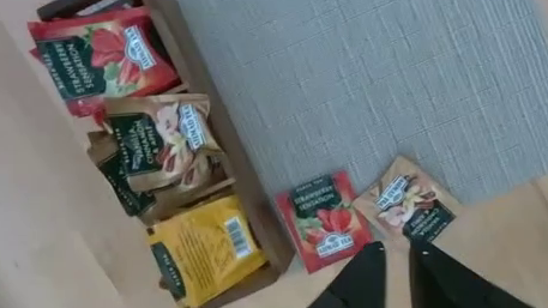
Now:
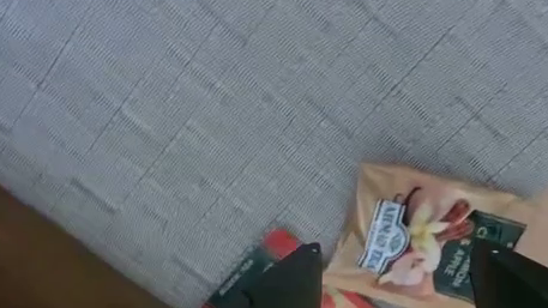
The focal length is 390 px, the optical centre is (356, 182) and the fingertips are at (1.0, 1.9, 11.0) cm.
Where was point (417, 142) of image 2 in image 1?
[425, 157]
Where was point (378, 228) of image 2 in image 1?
[392, 187]
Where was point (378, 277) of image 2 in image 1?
[380, 212]
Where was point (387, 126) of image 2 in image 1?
[415, 145]
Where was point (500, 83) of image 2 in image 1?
[469, 148]
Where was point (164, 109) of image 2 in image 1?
[320, 92]
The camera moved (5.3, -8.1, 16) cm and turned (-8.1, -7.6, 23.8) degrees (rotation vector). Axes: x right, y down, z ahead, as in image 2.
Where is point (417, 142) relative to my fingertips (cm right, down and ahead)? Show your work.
Same point in image 1: (425, 157)
Lens distortion: small
Corrected for the turn = (425, 157) rotated by (8.1, 7.6, -23.8) degrees = (452, 62)
Parallax in y = 62 - 142 = -80 px
Pixels from centre = 62 - 182 = -120 px
Depth = (focal length × move down - pixels from centre × move ahead) / parallax = (390 × (-8.1) - (-120) × 16) / (-80) = (-3159 - (-1920)) / (-80) = -1239 / (-80) = 15.5 cm
Right of the camera = (x - centre x) × depth / focal length = (417 - 356) × 15.5 / 390 = 2.4 cm
Down from the camera = (y - centre y) × depth / focal length = (142 - 182) × 15.5 / 390 = -1.6 cm
Offset = (right, down, depth) - fingertips = (2.4, -1.6, 15.5) - (1.0, 1.9, 11.0) = (1.4, -3.5, 4.5) cm
Would closing now pinch that exact spot? no
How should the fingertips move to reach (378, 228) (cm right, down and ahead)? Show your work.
Same point in image 1: (392, 187)
Lens distortion: small
Corrected for the turn = (392, 187) rotated by (8.1, 7.6, -23.8) degrees = (432, 106)
Parallax in y = 106 - 228 = -122 px
Pixels from centre = 106 - 182 = -76 px
Depth = (focal length × move down - pixels from centre × move ahead) / parallax = (390 × (-8.1) - (-76) × 16) / (-122) = (-3159 - (-1216)) / (-122) = -1943 / (-122) = 15.9 cm
Right of the camera = (x - centre x) × depth / focal length = (378 - 356) × 15.9 / 390 = 0.9 cm
Down from the camera = (y - centre y) × depth / focal length = (228 - 182) × 15.9 / 390 = 1.9 cm
Offset = (right, down, depth) - fingertips = (0.9, 1.9, 15.9) - (1.0, 1.9, 11.0) = (-0.1, 0.0, 4.9) cm
Would closing now pinch that exact spot? no
